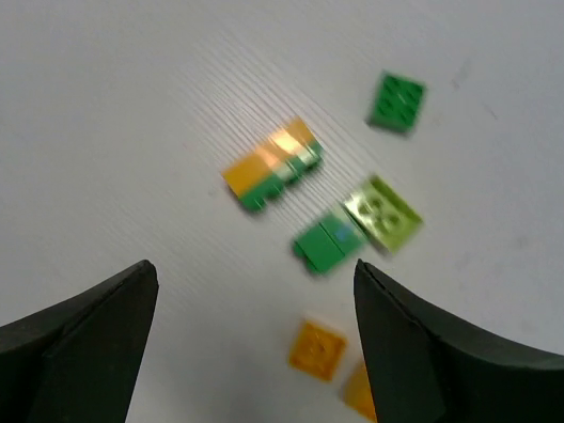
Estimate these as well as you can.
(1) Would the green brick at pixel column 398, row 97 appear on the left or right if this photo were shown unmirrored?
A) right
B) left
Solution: A)
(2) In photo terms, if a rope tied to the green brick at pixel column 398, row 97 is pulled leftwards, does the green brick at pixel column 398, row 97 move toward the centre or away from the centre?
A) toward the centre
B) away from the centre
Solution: A)
